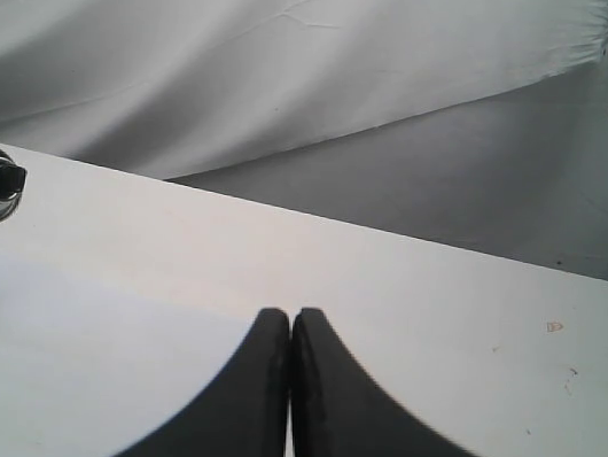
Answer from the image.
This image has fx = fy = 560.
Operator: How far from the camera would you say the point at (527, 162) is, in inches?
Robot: 35.2
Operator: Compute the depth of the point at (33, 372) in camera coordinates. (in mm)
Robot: 417
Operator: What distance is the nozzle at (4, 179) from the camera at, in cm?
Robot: 38.2
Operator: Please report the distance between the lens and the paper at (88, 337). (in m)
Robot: 0.462
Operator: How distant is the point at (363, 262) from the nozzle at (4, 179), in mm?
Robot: 379
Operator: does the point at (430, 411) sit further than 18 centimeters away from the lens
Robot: Yep.
